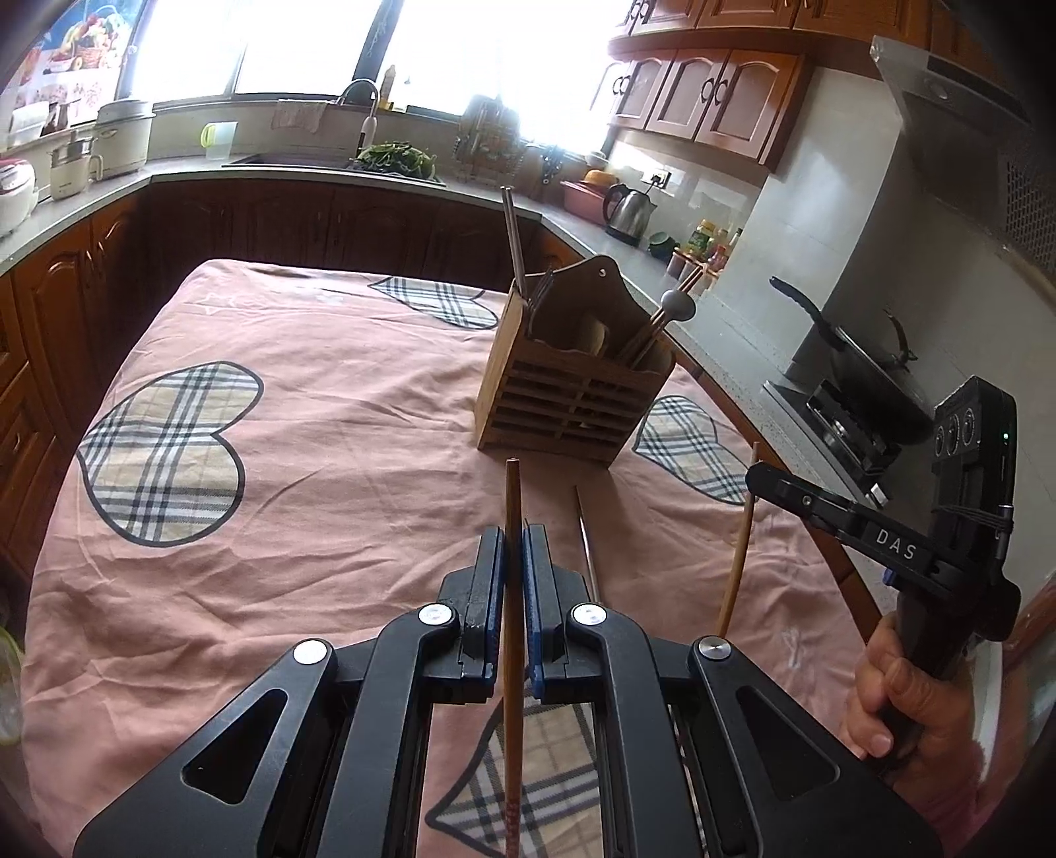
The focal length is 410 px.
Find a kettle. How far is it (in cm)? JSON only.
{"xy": [632, 206], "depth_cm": 136.9}
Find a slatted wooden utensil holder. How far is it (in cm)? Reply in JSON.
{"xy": [552, 397], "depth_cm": 34.4}
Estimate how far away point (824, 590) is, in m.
0.356
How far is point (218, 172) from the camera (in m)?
0.845
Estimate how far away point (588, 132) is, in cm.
170.2
